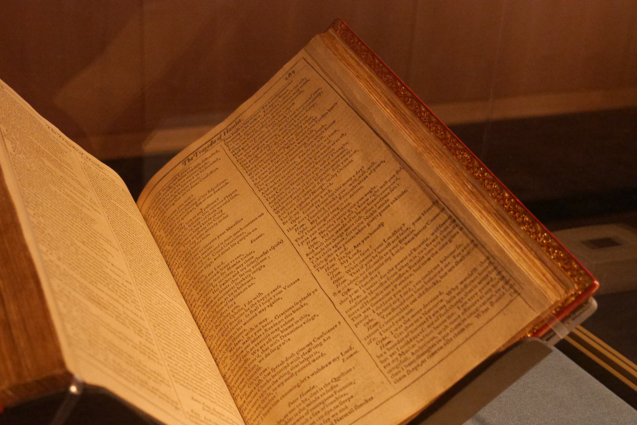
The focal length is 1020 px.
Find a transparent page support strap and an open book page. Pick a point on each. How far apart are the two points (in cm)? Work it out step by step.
Transparent page support strap: at (55, 424), depth ~ 50.1 cm
Open book page: at (326, 275), depth ~ 65.6 cm
Offset in the image plane ~ 16.6 cm
Depth offset = 65.6 - 50.1 = 15.5 cm
Total distance = sqrt(offset in the image plane**2 + depth offset**2) = sqrt(16.6**2 + 15.5**2) = 22.7 cm
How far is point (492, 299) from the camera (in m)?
0.574
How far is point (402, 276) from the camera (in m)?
0.621
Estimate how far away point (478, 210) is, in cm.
60.6
